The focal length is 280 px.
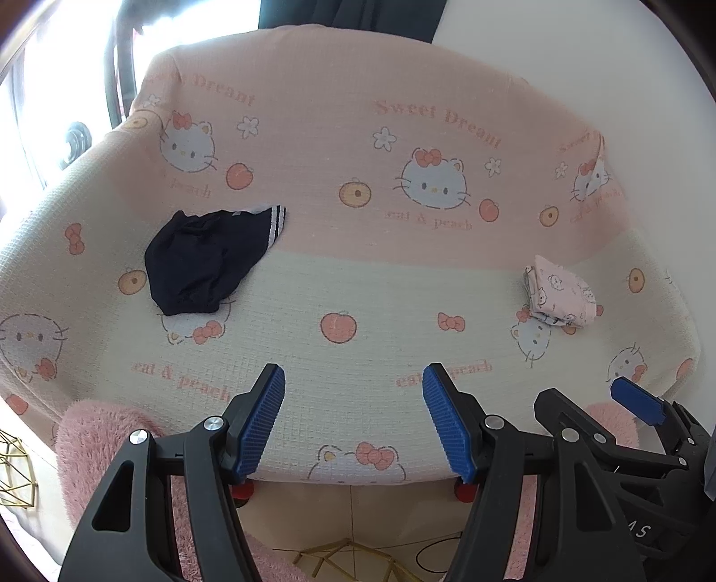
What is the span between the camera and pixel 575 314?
1.413 feet

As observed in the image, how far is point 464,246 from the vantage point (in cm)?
55.9

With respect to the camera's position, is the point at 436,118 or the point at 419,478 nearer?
the point at 419,478

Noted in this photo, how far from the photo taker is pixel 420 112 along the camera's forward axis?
0.494 m

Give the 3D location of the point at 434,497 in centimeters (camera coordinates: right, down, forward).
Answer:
(20.5, 51.8, 56.5)

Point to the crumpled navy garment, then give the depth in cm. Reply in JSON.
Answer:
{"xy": [202, 264], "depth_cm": 39.1}

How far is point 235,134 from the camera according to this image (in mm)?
478

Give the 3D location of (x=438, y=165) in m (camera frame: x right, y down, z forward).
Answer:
(0.187, -0.302, 0.555)

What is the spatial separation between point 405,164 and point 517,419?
53.4 centimetres

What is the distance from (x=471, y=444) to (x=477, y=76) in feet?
2.404

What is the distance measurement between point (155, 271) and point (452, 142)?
2.163 feet

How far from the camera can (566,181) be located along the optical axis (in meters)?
0.569

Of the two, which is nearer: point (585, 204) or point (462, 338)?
point (462, 338)

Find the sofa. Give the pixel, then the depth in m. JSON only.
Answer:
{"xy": [358, 285], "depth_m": 0.452}

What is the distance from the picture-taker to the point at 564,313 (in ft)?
1.412

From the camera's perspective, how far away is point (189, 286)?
1.200 feet

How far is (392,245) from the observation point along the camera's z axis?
522 mm

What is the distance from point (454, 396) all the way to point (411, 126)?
1.947 ft

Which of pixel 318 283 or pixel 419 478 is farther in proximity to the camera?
pixel 318 283
